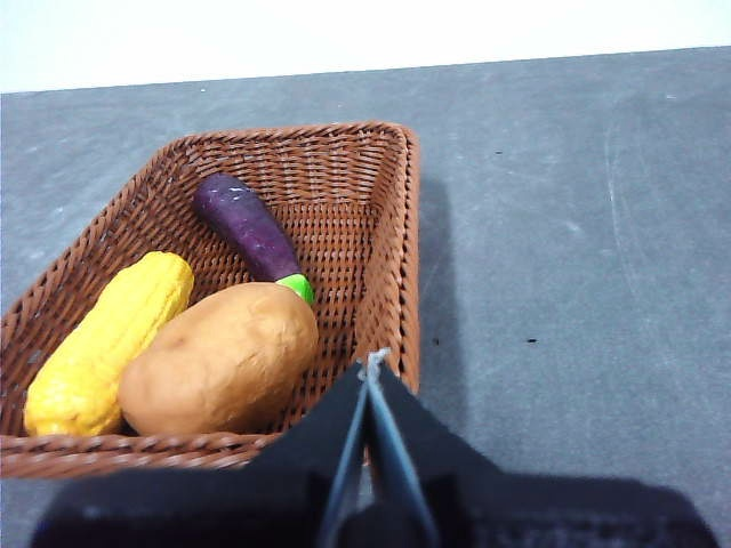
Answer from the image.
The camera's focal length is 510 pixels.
Distance of pixel (x=555, y=170) from the lens in m?
Answer:
0.437
Need depth of pixel (x=410, y=306) from the camera. I need it in m.
Answer:
0.225
Checking: how far is pixel (x=388, y=98) from my camera right now in m?
Answer:
0.613
Work out how far pixel (x=34, y=526) is from the camera's viewpoint. I need it in m.
Answer:
0.224
How far away does pixel (x=676, y=393) sit from the point where this was shot in m?
Answer:
0.251
Quick one: depth of pixel (x=568, y=379) in m?
Answer:
0.264
